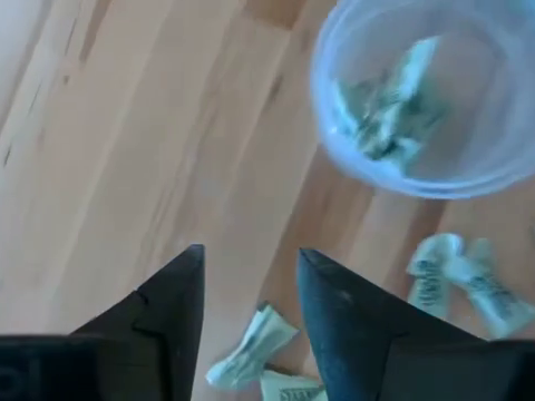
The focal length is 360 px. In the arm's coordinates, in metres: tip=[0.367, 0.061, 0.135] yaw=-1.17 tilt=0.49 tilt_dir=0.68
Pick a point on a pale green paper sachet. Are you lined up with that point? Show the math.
Pale green paper sachet: at (506, 311)
Where the gripper would land: (269, 257)
Gap right in the image ≈ 0.140 m
Gap up in the image ≈ -0.032 m
Image right, in the arm's axes = (cos(yaw), sin(yaw)) = (cos(-1.17), sin(-1.17)) = (0.390, -0.921)
Image up, in the arm's axes = (-sin(yaw), cos(yaw)) = (0.921, 0.390)
Move = gap right × image right + gap up × image up = 0.140 × (0.390, -0.921) + (-0.032) × (0.921, 0.390) = (0.025, -0.141) m
Goal = tip + move = (0.367, 0.061) + (0.025, -0.141) = (0.392, -0.080) m
Length of the move = √(0.025² + (-0.141)²) = 0.143 m
Lined up (within 0.02 m)? 0.143 ≥ 0.02, so no
